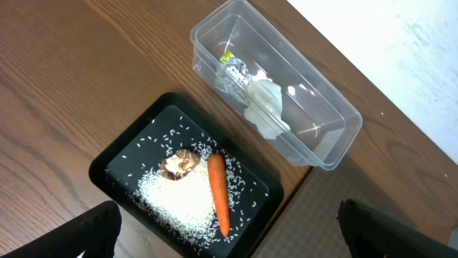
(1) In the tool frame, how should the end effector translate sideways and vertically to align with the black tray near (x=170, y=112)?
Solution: Left by 10.7 cm, then down by 8.3 cm.
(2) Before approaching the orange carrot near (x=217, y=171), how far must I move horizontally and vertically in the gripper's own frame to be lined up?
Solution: Left by 2.3 cm, then down by 16.2 cm.
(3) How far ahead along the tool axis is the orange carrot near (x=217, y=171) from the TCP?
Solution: 24.7 cm.
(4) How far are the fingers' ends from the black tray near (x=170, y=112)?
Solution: 34.4 cm.
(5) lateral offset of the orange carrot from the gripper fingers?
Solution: Left by 2.3 cm.
